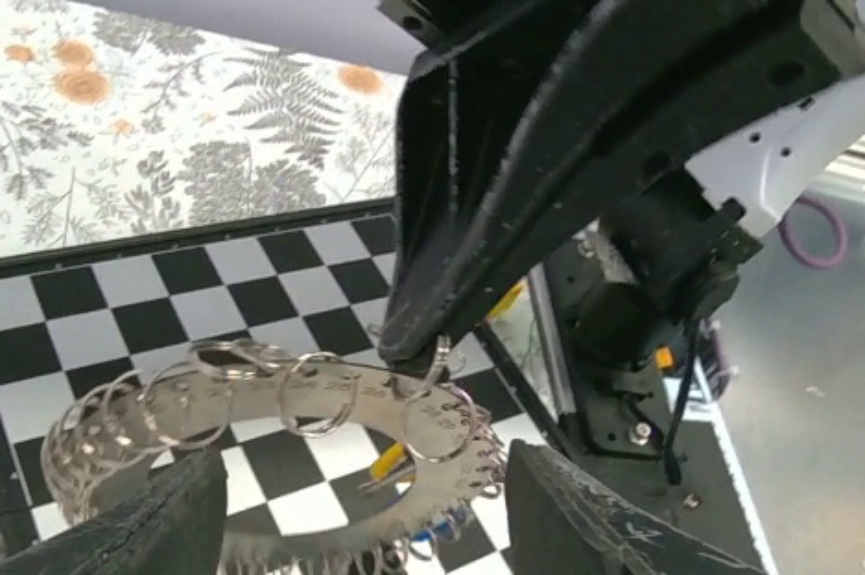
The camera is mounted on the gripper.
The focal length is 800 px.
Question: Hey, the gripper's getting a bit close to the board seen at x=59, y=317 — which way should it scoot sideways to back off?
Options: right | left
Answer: right

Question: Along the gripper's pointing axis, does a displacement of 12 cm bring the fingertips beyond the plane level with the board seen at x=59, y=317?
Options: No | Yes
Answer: No

